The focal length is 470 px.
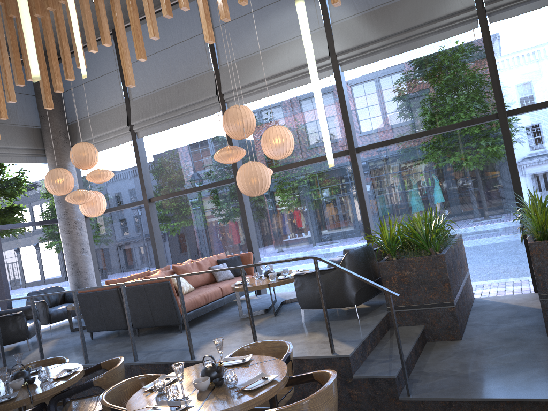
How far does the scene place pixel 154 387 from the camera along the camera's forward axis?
10.5ft

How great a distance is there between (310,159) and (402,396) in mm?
4357

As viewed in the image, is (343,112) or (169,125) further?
(169,125)

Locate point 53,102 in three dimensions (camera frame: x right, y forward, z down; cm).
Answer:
(-438, 944, -205)

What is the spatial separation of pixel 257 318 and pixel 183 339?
0.98 meters

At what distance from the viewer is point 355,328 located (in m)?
4.72

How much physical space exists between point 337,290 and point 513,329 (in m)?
1.84

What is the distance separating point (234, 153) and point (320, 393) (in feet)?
14.0

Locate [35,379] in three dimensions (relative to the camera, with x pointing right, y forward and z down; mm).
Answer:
(-2140, 4259, 1563)

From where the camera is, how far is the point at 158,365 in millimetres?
4911

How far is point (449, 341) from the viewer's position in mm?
4916

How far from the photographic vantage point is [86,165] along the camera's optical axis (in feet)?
26.7

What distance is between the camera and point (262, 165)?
6.33 meters

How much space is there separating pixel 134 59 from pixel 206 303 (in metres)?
5.02

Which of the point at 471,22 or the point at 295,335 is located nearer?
the point at 295,335

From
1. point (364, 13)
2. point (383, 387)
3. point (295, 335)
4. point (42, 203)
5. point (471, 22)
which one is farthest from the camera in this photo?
point (42, 203)

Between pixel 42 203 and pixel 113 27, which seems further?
pixel 42 203

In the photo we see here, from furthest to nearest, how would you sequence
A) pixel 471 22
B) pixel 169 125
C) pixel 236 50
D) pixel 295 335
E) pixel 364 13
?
pixel 169 125
pixel 236 50
pixel 364 13
pixel 471 22
pixel 295 335

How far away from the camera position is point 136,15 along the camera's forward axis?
17.6 ft

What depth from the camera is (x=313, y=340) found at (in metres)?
4.58

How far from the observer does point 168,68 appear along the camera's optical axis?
8581mm

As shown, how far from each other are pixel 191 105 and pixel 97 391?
4.94 meters

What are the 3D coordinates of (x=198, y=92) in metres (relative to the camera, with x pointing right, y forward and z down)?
(-1.32, 8.28, -1.96)
